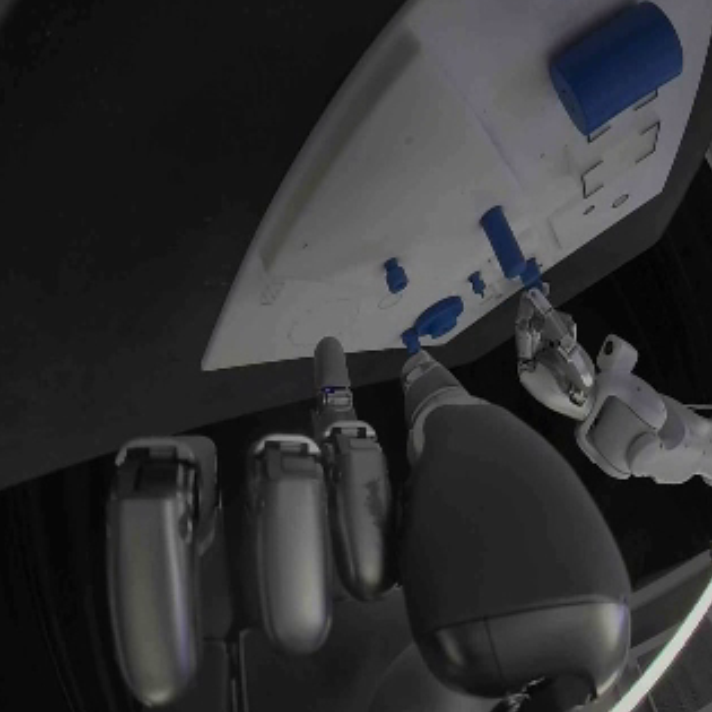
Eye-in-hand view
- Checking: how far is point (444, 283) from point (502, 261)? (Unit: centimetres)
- Around 11.4 centimetres, point to point.
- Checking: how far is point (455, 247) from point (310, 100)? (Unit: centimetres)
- Around 13.2 centimetres, point to point.
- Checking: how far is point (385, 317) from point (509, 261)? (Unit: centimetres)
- Around 14.5 centimetres, point to point.
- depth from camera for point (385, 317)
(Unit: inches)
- Depth: 11.8 inches.
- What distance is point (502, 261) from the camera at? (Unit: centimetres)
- That's 17.4 centimetres.
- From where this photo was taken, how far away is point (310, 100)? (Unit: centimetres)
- Looks like 10.7 centimetres.
